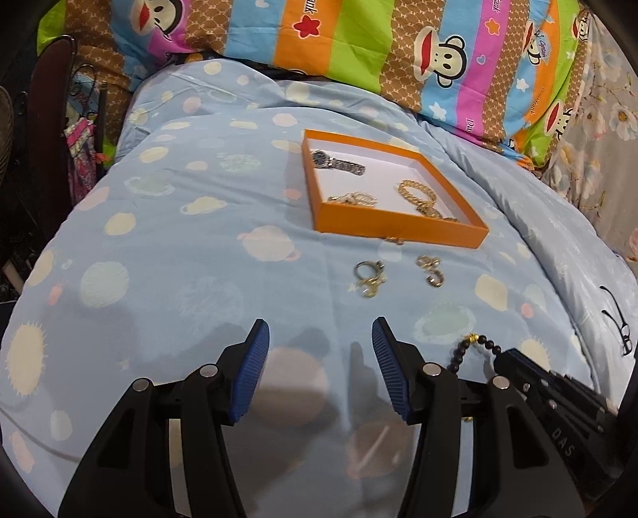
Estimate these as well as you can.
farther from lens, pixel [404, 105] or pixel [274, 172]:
Pixel [404, 105]
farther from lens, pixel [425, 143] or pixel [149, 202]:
Pixel [425, 143]
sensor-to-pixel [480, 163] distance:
0.466 m
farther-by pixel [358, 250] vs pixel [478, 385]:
0.141 m
